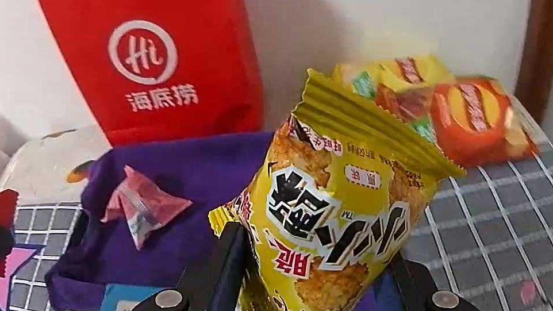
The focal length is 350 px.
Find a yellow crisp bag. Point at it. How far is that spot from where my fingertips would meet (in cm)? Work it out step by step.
Where the fingertips would meet: at (310, 239), depth ≈ 12.9 cm
Yellow crisp bag: at (343, 185), depth ≈ 7.3 cm
Ahead = object depth - fingertip depth = 7.3 - 12.9 = -5.6 cm
Right of the fingertips ≈ 0.6 cm
Down from the fingertips ≈ -2.7 cm
Distance = √(ahead² + right² + down²) = √((-5.6)² + 0.6² + (-2.7)²) = 6.2 cm
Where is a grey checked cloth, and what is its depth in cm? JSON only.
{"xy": [515, 237], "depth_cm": 30.5}
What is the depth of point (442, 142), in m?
0.37
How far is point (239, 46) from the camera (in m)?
0.38
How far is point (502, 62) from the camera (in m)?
0.56
